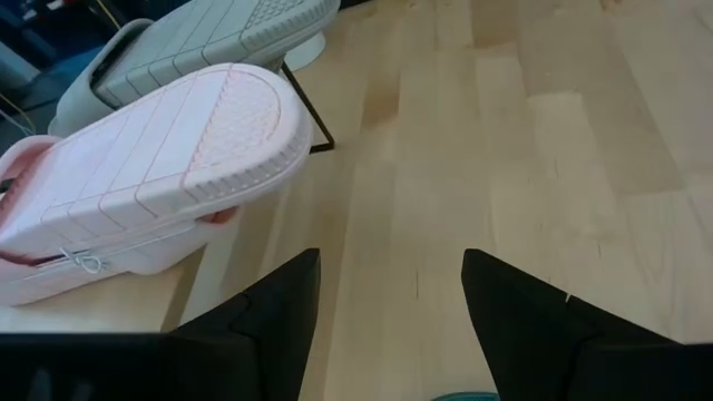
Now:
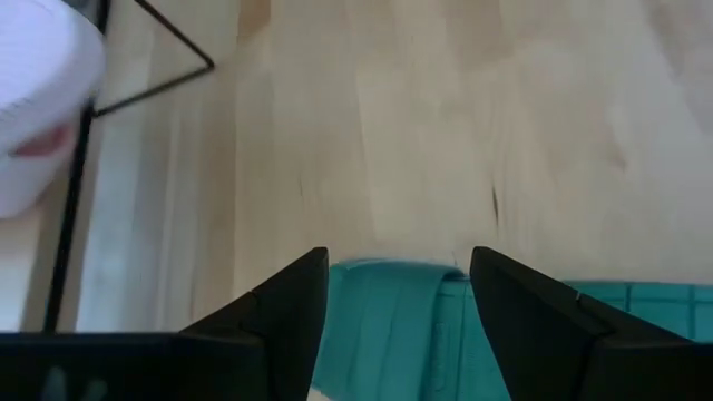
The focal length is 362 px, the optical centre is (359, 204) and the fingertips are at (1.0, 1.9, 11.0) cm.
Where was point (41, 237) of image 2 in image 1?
[172, 300]
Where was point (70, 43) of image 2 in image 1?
[296, 117]
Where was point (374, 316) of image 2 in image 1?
out of view
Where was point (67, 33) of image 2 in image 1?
[294, 108]
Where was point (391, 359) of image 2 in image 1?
out of view
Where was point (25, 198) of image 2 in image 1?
[172, 258]
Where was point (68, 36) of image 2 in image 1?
[294, 110]
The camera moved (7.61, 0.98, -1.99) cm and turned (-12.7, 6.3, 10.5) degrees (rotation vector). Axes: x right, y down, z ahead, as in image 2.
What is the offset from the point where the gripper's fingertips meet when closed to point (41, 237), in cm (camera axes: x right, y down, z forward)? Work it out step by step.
Same point in image 1: (172, 300)
Lens distortion: small
With the camera's turn undone = (172, 300) rotated by (12.7, -6.3, -10.5) degrees = (143, 258)
Parallax in x = 143 − 41 = 102 px
Pixels from centre = 143 − 359 = -216 px
Depth = (focal length × move right − pixels from centre × move ahead) ÷ parallax = (362 × 7.61 − (-216) × (-1.99)) ÷ 102 = (2754.82 − 429.84) ÷ 102 = 2324.98 ÷ 102 = 22.8 cm
Right of the camera ≈ -20.3 cm
Down from the camera ≈ 2.1 cm
Offset = (right, down, depth) − fingertips = (-20.3, 2.1, 22.8) − (1.0, 1.9, 11.0) = (-21.3, 0.2, 11.8) cm
Would the fingertips close on that exact spot? no
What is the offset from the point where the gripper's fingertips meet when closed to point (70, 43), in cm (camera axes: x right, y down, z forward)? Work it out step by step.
Same point in image 1: (296, 117)
Lens distortion: small
With the camera's turn undone = (296, 117) rotated by (12.7, -6.3, -10.5) degrees = (223, 41)
Parallax in x = 223 − 70 = 153 px
Pixels from centre = 223 − 359 = -136 px
Depth = (focal length × move right − pixels from centre × move ahead) ÷ parallax = (362 × 7.61 − (-136) × (-1.99)) ÷ 153 = (2754.82 − 270.64) ÷ 153 = 2484.18 ÷ 153 = 16.2 cm
Right of the camera ≈ -13.1 cm
Down from the camera ≈ -7.3 cm
Offset = (right, down, depth) − fingertips = (-13.1, -7.3, 16.2) − (1.0, 1.9, 11.0) = (-14.1, -9.2, 5.2) cm
Would the fingertips close on that exact spot? no
